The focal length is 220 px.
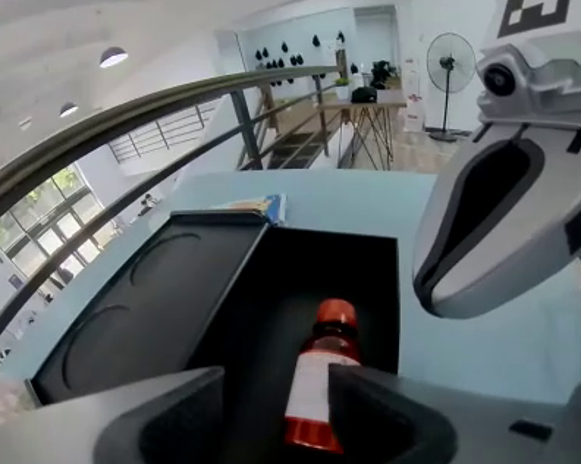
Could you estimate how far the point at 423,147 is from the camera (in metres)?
2.949

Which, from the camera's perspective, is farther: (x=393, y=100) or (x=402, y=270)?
(x=393, y=100)

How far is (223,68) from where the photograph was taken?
4.554m

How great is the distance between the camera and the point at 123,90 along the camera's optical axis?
12.256 feet

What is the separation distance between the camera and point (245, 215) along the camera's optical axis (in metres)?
0.222

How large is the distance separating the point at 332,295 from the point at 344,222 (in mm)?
125

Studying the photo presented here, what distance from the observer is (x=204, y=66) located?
4.220m

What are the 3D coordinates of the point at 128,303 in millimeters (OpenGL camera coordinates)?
(-140, -58, -156)

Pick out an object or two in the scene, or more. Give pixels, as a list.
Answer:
- small bottle [320, 379]

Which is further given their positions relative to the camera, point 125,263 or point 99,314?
point 125,263

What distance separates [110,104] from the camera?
3.780 metres

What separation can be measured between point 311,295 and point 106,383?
0.660 ft

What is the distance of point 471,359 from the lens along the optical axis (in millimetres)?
144

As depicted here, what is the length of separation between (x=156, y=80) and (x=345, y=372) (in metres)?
5.842

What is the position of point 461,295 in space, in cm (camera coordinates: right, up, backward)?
(7.0, -2.4, -7.6)

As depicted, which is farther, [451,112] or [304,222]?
[451,112]

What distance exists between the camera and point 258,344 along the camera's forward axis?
190 millimetres

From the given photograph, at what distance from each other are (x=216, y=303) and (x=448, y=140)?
13.516 feet
